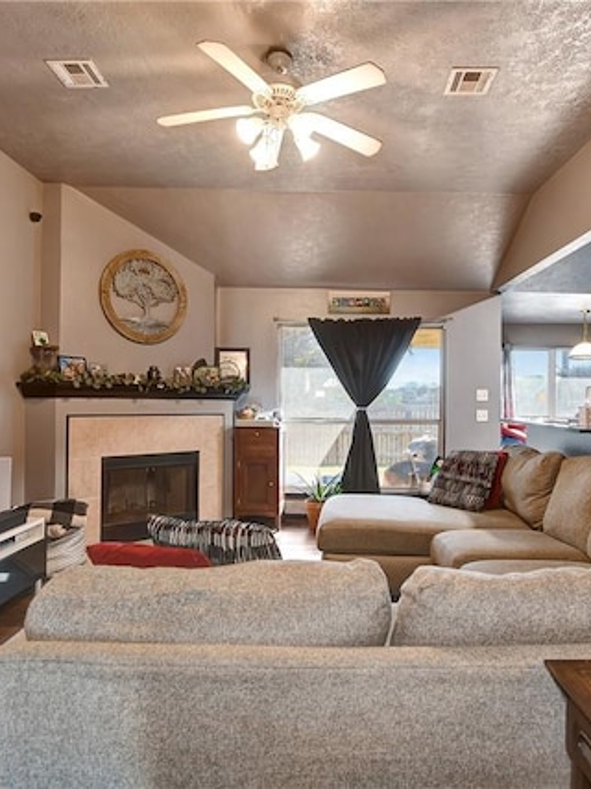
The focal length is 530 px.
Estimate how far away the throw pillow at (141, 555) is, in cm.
147.9
